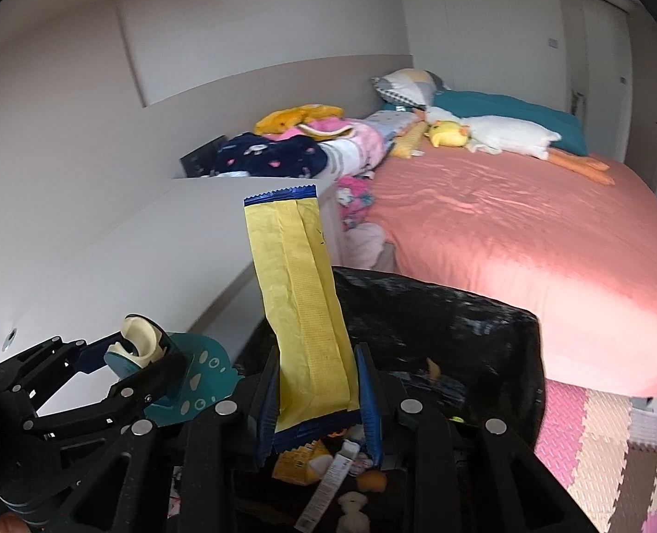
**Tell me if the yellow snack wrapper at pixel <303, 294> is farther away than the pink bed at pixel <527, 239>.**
nope

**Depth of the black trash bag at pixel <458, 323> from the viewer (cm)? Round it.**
33 cm

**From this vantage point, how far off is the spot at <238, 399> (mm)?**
78 mm

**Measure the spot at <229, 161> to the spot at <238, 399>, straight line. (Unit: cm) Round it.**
70 cm

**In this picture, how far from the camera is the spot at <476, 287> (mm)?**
714 mm

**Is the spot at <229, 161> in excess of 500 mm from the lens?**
yep

